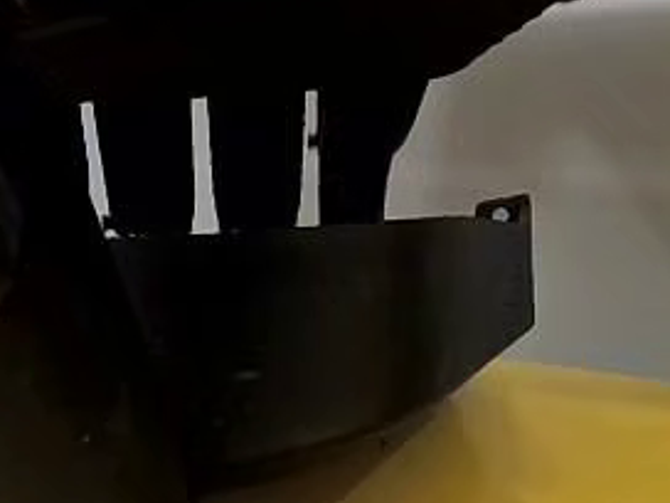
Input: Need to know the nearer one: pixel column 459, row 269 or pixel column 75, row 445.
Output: pixel column 75, row 445
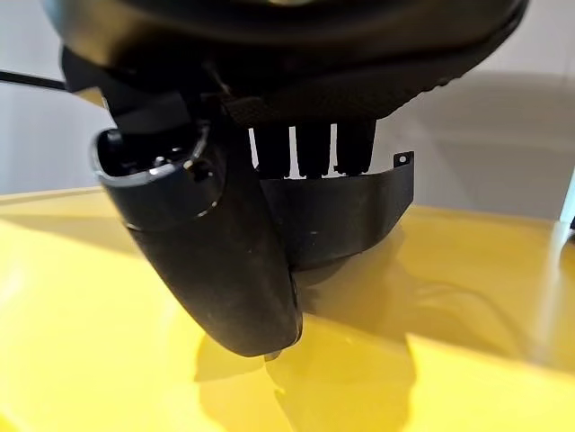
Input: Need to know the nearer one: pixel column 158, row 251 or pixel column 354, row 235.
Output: pixel column 158, row 251
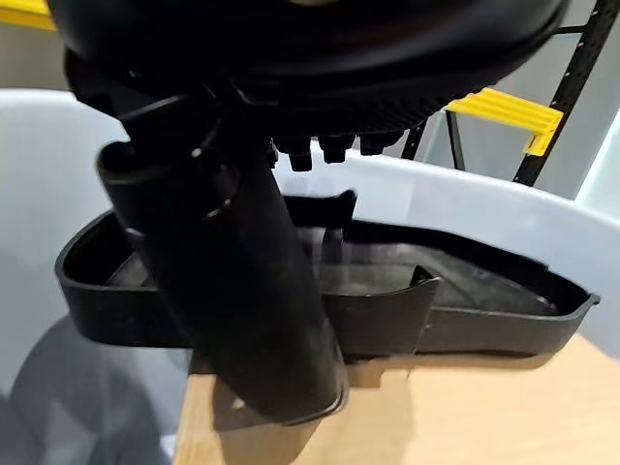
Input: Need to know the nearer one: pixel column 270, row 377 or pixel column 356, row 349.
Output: pixel column 270, row 377
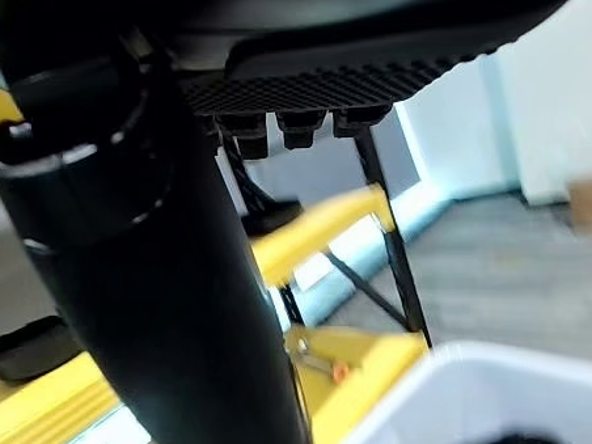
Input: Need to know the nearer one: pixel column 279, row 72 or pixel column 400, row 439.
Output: pixel column 279, row 72
